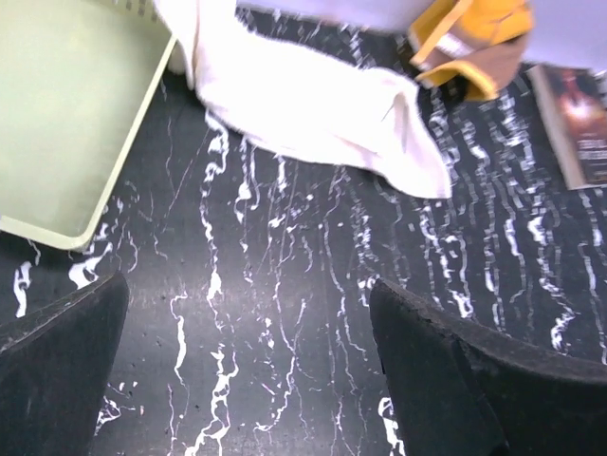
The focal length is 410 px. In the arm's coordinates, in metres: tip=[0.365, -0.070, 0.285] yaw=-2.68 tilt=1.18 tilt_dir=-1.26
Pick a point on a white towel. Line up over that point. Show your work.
White towel: pixel (324, 111)
Where the gripper would land: (157, 325)
Error right in the image ≈ 0.180 m
Error up in the image ≈ 0.257 m
Image right, in the arm's axes = (cos(yaw), sin(yaw)) = (cos(-2.68), sin(-2.68)) = (-0.895, -0.445)
Image up, in the arm's axes = (-sin(yaw), cos(yaw)) = (0.445, -0.895)
Move = error right × image right + error up × image up = 0.180 × (-0.895, -0.445) + 0.257 × (0.445, -0.895) = (-0.047, -0.310) m
Target = tip + move = (0.365, -0.070) + (-0.047, -0.310) = (0.318, -0.380) m
Length of the move = √((-0.047)² + (-0.310)²) = 0.314 m
Lined up before moving (within 0.02 m)? 0.314 ≥ 0.02, so no
